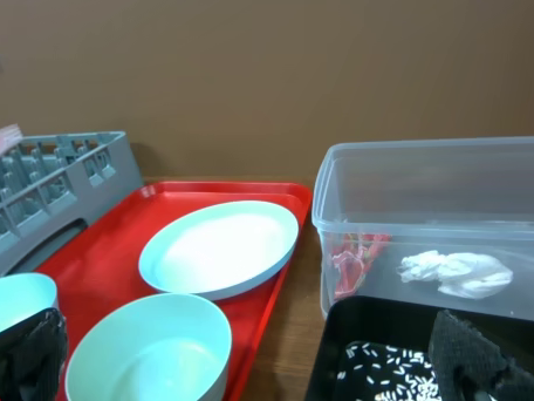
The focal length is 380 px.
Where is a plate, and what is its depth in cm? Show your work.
Pixel: (221, 249)
Edge pixels: (140, 271), (297, 232)
Span in pixels = sqrt((297 - 140)^2 + (271 - 232)^2) = 162 px
Physical span ≈ 18.5 cm
Depth = focal length * physical span / span in pixels = 380 * 18.5 / 162 = 43.4 cm
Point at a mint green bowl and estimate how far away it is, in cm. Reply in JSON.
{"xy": [151, 354], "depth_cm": 31.8}
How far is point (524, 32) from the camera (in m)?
0.452
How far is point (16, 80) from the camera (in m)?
0.702
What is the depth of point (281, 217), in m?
0.484
